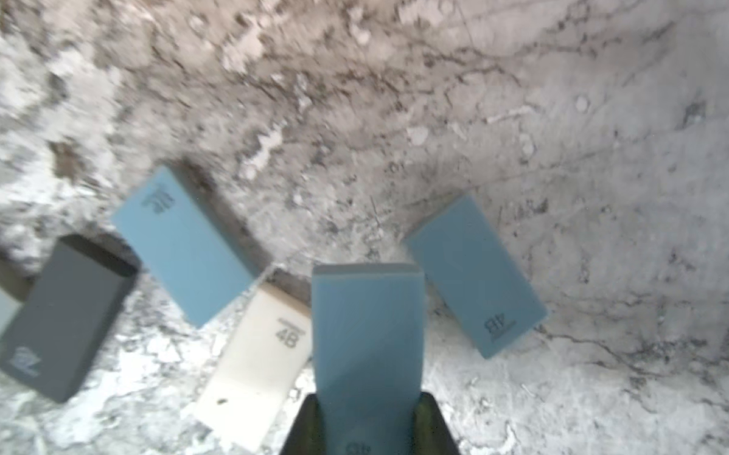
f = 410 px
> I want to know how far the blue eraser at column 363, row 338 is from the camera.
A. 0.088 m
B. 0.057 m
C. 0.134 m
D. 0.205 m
A
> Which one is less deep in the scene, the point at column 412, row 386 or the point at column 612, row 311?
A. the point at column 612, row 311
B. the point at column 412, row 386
B
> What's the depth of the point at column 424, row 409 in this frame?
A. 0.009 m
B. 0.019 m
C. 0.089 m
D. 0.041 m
C
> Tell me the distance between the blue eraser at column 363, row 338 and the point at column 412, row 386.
0.014 m
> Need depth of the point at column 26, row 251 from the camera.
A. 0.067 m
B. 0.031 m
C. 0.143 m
C
